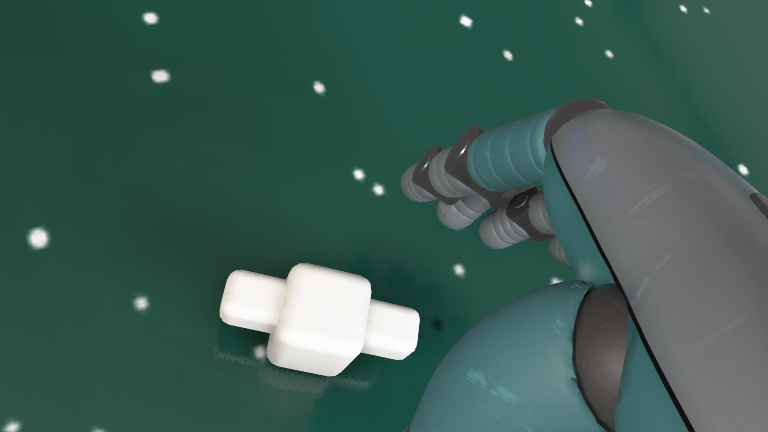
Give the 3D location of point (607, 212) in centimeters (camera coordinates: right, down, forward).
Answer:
(3.6, -0.1, 10.5)

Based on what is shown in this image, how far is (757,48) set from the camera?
1.259ft

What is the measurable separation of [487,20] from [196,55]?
148mm

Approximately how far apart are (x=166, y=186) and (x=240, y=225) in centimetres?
3.2

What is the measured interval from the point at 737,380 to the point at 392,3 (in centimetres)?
27.6

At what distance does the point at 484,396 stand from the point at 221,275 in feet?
0.513

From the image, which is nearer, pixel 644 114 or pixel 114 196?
pixel 114 196

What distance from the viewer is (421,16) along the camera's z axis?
0.320 m

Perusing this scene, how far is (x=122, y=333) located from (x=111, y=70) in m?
0.109

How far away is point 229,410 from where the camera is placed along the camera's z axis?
0.219 meters

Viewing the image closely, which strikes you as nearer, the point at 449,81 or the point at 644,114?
the point at 449,81

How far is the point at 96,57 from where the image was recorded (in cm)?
26.2

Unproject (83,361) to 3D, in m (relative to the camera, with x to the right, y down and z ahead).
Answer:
(-0.099, 0.048, 0.213)

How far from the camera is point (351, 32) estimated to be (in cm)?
30.4

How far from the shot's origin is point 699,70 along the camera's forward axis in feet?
1.184

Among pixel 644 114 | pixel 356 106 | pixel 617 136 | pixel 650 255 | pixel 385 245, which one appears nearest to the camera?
pixel 650 255

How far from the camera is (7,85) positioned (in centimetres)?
24.6

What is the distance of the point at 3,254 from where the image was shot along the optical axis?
0.220 metres

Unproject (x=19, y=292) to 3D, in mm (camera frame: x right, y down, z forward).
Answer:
(-122, 26, 217)

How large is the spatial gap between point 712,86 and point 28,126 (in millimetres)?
337

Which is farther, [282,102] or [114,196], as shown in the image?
[282,102]

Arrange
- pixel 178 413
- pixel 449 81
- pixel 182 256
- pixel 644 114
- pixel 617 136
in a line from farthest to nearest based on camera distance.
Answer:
1. pixel 644 114
2. pixel 449 81
3. pixel 182 256
4. pixel 178 413
5. pixel 617 136

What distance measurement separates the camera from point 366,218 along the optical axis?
0.264 metres
